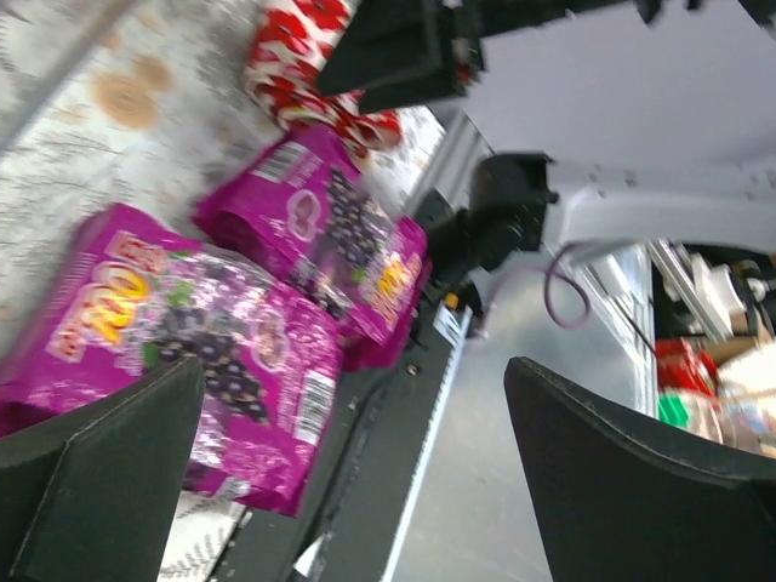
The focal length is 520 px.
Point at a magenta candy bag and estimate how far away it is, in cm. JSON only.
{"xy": [163, 297], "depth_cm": 27.4}
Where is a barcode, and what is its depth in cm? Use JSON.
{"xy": [320, 387], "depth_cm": 32.6}
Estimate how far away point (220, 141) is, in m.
0.42
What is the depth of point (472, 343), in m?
0.56
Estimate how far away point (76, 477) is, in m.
0.08
